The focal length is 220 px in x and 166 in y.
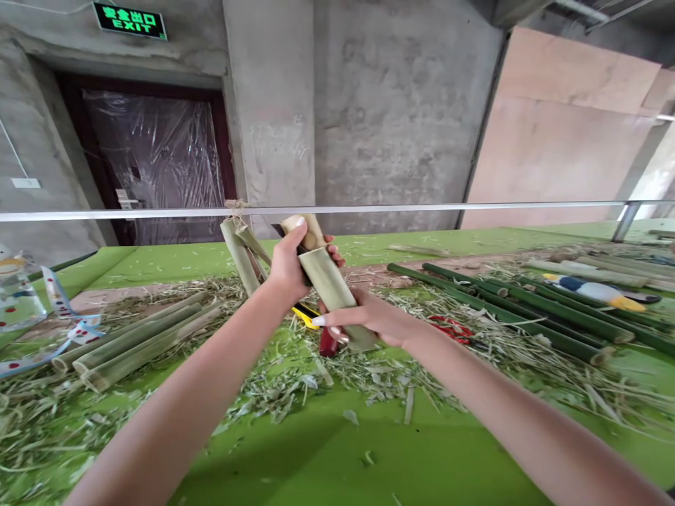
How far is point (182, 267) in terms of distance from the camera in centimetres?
74.6

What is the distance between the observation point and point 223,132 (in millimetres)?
1622

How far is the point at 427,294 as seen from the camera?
1.955 ft

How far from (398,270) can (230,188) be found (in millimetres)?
1831

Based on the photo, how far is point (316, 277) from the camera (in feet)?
0.831

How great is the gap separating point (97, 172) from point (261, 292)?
2152mm

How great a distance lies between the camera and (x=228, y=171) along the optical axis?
1.788 m

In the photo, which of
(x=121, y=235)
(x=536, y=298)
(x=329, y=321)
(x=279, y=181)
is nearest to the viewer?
(x=329, y=321)

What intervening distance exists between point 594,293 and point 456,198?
9.295 feet

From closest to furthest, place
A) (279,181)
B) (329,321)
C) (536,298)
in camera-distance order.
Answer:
1. (329,321)
2. (536,298)
3. (279,181)

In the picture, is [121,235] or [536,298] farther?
[121,235]

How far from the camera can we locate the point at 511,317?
18.09 inches

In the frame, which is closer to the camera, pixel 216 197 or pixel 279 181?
pixel 279 181

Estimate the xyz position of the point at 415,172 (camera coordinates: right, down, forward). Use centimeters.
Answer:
(88.1, -122.2, 266.2)

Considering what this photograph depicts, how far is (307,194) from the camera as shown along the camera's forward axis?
1708 millimetres

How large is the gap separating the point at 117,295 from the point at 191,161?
5.629 feet

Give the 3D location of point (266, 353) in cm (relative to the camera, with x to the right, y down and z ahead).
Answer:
(-11.3, 21.0, 34.5)

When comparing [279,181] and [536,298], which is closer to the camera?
[536,298]

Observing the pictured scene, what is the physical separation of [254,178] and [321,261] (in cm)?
160.3

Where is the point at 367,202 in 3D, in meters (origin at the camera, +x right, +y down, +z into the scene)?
(0.326, -0.744, 2.517)

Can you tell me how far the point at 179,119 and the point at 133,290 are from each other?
5.900ft

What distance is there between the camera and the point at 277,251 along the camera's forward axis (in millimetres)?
252

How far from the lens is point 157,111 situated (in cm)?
141.3
